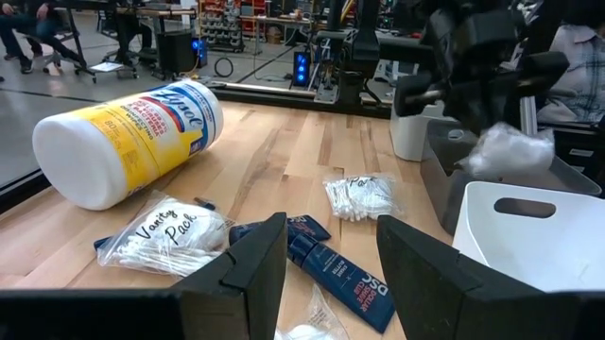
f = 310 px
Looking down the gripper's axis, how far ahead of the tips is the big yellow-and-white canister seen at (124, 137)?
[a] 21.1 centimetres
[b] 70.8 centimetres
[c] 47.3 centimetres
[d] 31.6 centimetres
[a]

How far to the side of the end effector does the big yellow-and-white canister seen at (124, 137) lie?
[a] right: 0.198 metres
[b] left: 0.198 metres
[b]

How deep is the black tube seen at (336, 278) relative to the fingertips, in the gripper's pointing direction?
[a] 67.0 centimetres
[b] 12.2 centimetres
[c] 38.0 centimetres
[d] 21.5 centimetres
[b]

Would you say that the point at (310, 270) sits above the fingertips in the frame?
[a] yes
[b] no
[b]

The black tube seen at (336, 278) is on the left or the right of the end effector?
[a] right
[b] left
[a]

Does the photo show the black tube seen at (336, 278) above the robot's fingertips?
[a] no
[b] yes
[a]

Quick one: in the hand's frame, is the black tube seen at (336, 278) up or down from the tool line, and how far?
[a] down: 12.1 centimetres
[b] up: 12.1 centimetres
[a]

